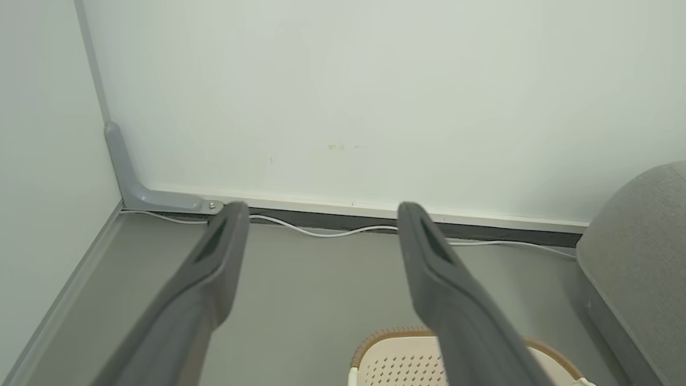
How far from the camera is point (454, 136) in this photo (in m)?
0.669

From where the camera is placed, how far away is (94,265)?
594 millimetres

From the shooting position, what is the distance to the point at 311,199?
729 mm

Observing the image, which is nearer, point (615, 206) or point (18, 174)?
point (18, 174)

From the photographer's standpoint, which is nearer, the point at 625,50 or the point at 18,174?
the point at 18,174

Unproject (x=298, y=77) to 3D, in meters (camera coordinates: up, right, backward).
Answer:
(0.183, -0.070, -0.585)

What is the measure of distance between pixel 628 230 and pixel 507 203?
0.224m

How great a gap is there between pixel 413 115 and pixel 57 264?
1.899 feet

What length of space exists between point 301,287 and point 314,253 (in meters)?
0.084

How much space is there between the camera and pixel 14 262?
38.7 centimetres

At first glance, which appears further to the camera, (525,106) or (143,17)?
(525,106)

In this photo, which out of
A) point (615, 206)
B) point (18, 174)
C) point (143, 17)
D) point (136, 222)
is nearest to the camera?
point (18, 174)

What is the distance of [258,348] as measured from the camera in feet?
1.761

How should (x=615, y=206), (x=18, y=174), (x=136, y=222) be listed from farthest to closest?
(x=136, y=222)
(x=615, y=206)
(x=18, y=174)

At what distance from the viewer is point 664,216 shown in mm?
514

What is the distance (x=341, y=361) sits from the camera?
1.775 ft

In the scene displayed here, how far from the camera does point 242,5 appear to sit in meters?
0.516

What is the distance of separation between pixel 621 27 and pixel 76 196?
2.757 ft

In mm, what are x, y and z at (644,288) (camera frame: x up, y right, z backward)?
(-127, 402, -519)

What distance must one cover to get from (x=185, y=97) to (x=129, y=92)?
8.9cm

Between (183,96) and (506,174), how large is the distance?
23.39 inches

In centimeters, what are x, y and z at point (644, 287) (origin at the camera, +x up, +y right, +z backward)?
(-12.6, 40.1, -51.9)

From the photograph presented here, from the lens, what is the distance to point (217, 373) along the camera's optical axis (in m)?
0.496
